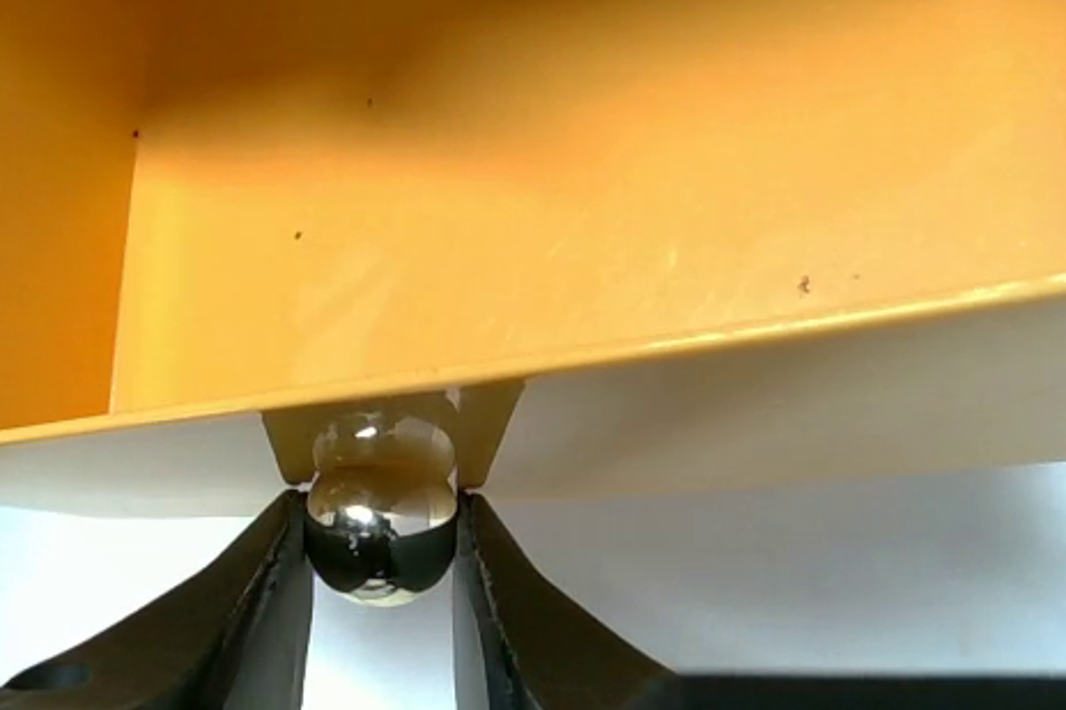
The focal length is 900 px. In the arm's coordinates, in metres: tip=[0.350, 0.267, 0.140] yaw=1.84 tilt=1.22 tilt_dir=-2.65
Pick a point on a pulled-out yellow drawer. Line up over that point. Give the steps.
Pulled-out yellow drawer: at (676, 171)
Going straight down, the gripper lands at: (631, 575)
Gap right in the image ~ 0.044 m
Gap up in the image ~ 0.067 m
Image right, in the arm's axes = (cos(yaw), sin(yaw)) = (cos(1.84), sin(1.84)) = (-0.266, 0.964)
Image up, in the arm's axes = (-sin(yaw), cos(yaw)) = (-0.964, -0.266)
Move = gap right * image right + gap up * image up = 0.044 * (-0.266, 0.964) + 0.067 * (-0.964, -0.266) = (-0.076, 0.025) m
New position = tip + move = (0.350, 0.267) + (-0.076, 0.025) = (0.274, 0.292) m
Length of the move = sqrt((-0.076)**2 + 0.025**2) = 0.080 m
Lined up before the move (within 0.02 m)? 0.080 >= 0.02, so no
